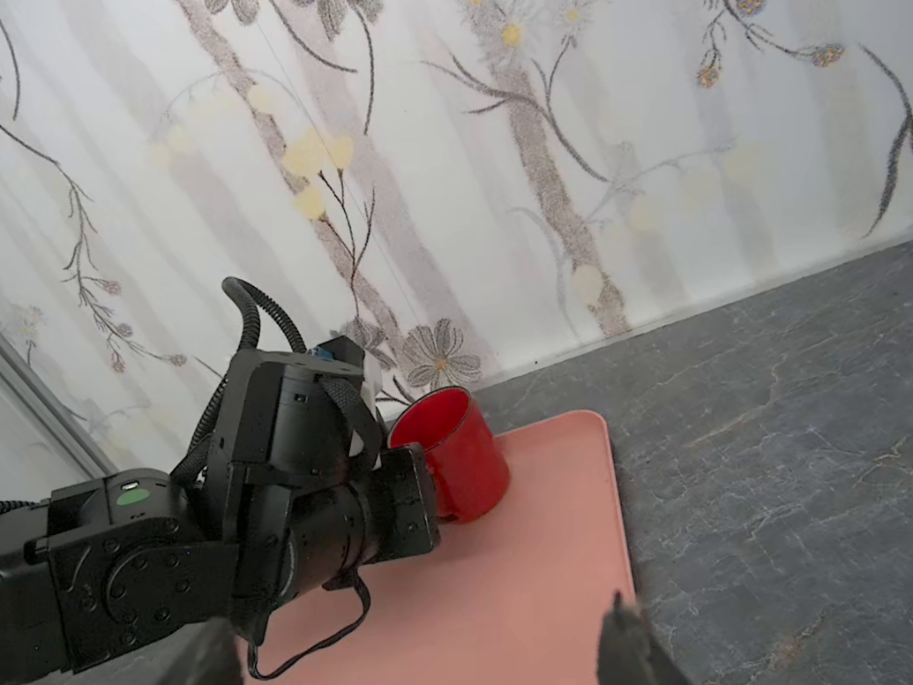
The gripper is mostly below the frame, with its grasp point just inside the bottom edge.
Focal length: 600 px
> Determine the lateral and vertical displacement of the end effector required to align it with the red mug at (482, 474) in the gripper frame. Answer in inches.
2.6 inches right, then 10.7 inches down
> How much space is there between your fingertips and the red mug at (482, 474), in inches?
roughly 17.6 inches
